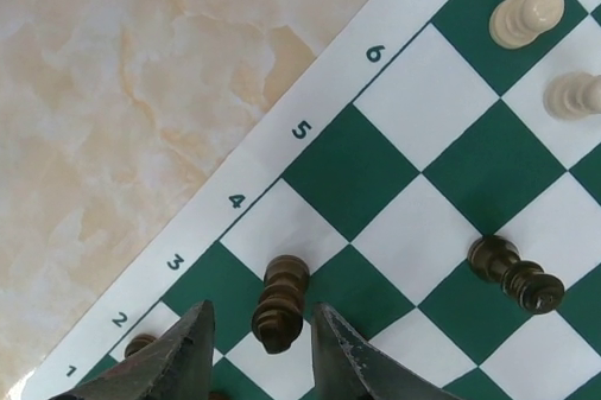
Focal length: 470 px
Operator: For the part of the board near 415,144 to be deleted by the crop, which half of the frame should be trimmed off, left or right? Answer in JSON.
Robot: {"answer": "right"}
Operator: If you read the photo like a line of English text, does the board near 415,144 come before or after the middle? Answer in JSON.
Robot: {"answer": "after"}
